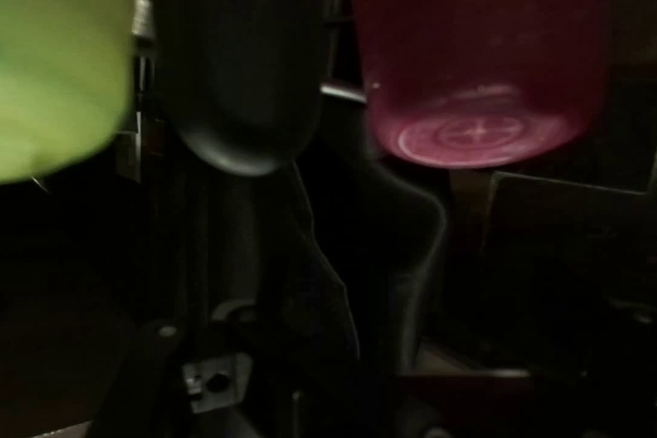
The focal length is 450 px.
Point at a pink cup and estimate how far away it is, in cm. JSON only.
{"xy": [480, 86], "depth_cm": 9.6}
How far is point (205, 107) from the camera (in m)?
0.086
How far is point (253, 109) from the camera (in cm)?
9.1
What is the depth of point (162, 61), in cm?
8.6
